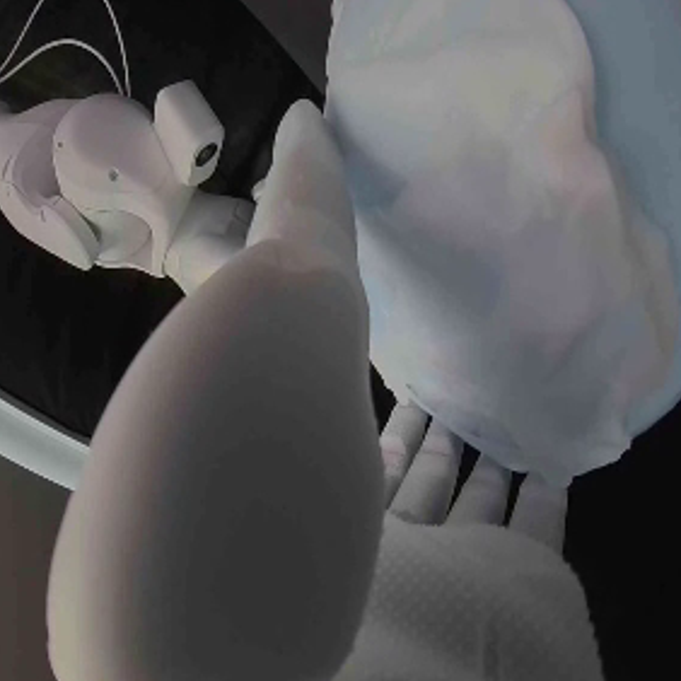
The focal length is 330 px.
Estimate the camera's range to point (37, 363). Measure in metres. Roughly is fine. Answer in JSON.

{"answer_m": 1.05}

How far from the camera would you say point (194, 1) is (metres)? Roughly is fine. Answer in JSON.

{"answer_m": 0.73}

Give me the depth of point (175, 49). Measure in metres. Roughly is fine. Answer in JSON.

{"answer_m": 0.77}

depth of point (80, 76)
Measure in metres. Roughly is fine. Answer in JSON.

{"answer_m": 0.66}

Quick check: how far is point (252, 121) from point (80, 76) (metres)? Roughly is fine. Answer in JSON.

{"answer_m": 0.58}

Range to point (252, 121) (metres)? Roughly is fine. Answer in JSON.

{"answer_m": 0.98}

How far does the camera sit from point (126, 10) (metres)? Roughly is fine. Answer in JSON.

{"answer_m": 0.65}

